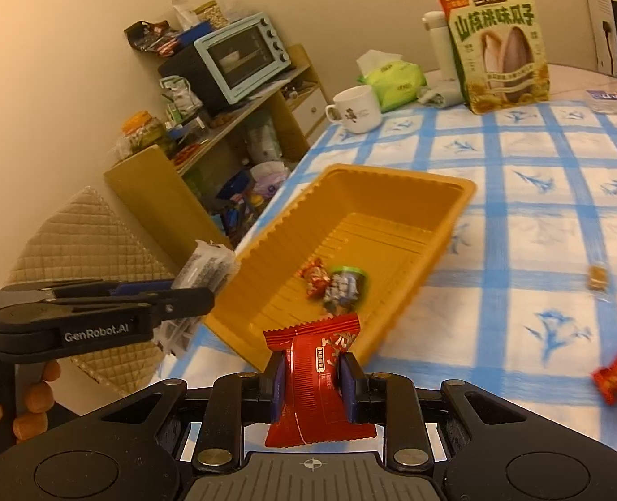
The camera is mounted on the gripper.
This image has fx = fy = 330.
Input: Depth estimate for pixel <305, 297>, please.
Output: Roughly 15.2 inches from the viewpoint.
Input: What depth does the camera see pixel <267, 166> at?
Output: Roughly 49.3 inches.
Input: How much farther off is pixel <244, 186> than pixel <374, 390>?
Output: Pixel <244, 186> sits 47.0 inches further back.
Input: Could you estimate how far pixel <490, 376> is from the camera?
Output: Approximately 9.1 inches.
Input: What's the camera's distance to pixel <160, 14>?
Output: 43.4 inches.
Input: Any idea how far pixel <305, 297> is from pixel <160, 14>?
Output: Just about 58.2 inches.
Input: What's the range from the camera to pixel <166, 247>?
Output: The depth is 47.1 inches.
